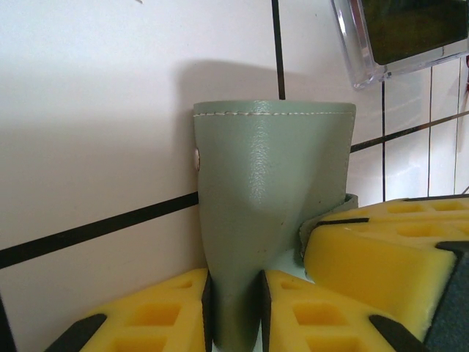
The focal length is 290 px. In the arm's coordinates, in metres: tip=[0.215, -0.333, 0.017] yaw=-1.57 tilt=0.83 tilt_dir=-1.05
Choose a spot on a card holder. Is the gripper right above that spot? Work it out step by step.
Card holder: pixel (271, 205)
Going straight down, the gripper lands at: (237, 283)
Error right in the picture ~ 0.000 m
Error up in the picture ~ 0.028 m
Picture right, in the arm's axes = (cos(yaw), sin(yaw)) = (cos(-1.57), sin(-1.57)) = (0.001, -1.000)
Picture up, in the arm's axes = (-sin(yaw), cos(yaw)) = (1.000, 0.001)
Move = error right * picture right + error up * picture up = 0.000 * (0.001, -1.000) + 0.028 * (1.000, 0.001) = (0.028, 0.000) m
New position = tip + move = (0.215, -0.333) + (0.028, 0.000) = (0.243, -0.333) m
Distance to move = sqrt(0.028**2 + 0.000**2) = 0.028 m
Lined up (within 0.02 m)? 0.028 >= 0.02, so no
